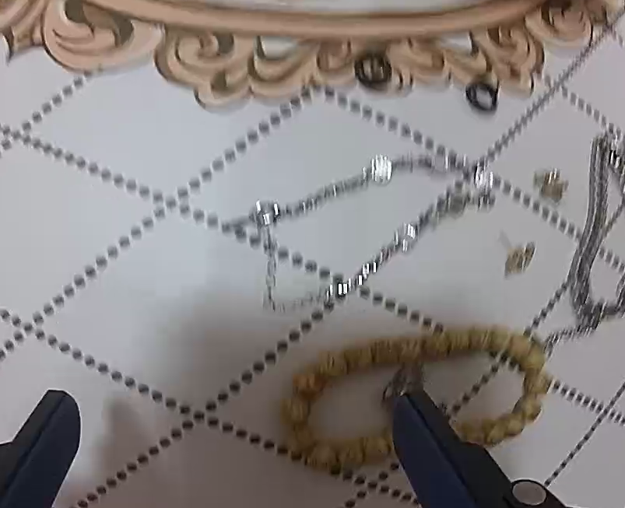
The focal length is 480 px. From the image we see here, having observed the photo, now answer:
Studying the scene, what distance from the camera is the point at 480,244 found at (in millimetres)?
162

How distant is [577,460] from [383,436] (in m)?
0.092

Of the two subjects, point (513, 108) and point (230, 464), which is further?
point (513, 108)

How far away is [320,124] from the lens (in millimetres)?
157

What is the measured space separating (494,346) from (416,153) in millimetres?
72

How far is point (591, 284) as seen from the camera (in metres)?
0.169

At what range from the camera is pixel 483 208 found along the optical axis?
0.163m

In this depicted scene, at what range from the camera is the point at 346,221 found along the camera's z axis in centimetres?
15.5

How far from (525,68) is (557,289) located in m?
0.089

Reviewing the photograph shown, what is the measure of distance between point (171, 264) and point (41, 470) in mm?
77

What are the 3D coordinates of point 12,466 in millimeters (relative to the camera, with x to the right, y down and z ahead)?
(-56, 41, 72)

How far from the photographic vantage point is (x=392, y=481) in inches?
5.85

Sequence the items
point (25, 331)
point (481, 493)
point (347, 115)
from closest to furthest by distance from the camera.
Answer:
1. point (481, 493)
2. point (25, 331)
3. point (347, 115)

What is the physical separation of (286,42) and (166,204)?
0.235 ft

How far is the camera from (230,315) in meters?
0.145

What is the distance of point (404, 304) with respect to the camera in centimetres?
15.5

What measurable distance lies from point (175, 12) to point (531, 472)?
218 mm

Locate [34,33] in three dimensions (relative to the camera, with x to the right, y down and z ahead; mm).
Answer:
(-101, -85, 144)

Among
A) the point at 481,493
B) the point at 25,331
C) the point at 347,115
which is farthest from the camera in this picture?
the point at 347,115

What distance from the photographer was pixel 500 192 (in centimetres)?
16.5

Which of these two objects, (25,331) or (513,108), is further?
(513,108)

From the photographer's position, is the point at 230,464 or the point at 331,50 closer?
the point at 230,464

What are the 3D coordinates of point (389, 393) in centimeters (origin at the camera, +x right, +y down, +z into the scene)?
(2.6, 4.5, 15.1)
